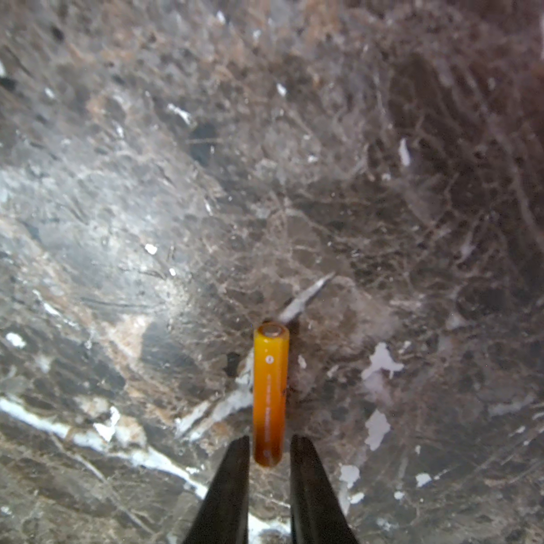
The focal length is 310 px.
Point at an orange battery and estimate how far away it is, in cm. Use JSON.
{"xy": [272, 335], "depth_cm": 8.7}
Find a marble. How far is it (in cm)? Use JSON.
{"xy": [57, 137], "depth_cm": 7.9}
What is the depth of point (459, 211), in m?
0.085
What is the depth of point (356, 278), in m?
0.090
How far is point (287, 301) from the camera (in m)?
0.092
